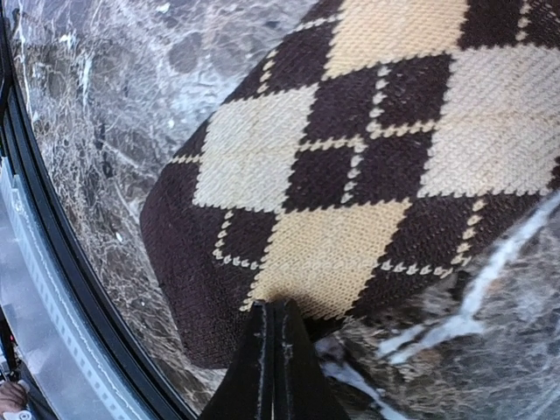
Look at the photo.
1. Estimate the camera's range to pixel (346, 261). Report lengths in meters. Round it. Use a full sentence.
Pixel (346, 261) sits 0.08 meters from the camera.
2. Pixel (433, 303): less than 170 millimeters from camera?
Yes
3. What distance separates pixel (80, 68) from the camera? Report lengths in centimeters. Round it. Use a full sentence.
From where the picture was taken, pixel (80, 68) is about 13 centimeters away.
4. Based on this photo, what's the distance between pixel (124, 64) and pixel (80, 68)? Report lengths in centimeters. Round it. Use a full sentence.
The straight-line distance between pixel (124, 64) and pixel (80, 68) is 5 centimeters.
